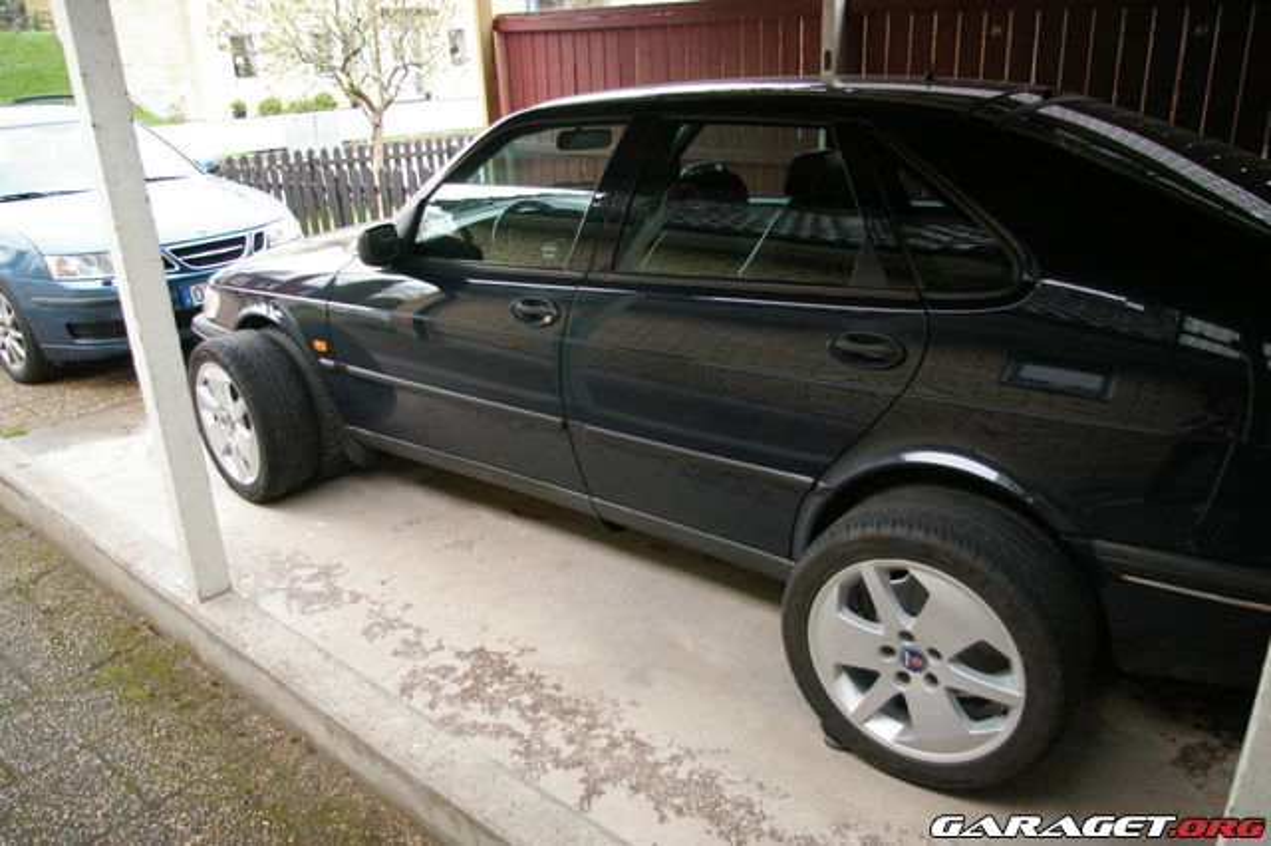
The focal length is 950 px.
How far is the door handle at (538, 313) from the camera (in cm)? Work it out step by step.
Endpoints: (510, 311), (560, 311)
True size ≈ 14.1 cm
Apparent size = 560 - 510 = 50 px
Depth = focal length · true size / apparent size = 950 · 14.1 / 50 = 267.9 cm
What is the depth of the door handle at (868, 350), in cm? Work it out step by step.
Endpoints: (829, 345), (906, 355)
True size ≈ 17.4 cm
Apparent size = √((906 - 829)² + (355 - 345)²) = 78 px
Depth = focal length · true size / apparent size = 950 · 17.4 / 78 = 211.9 cm
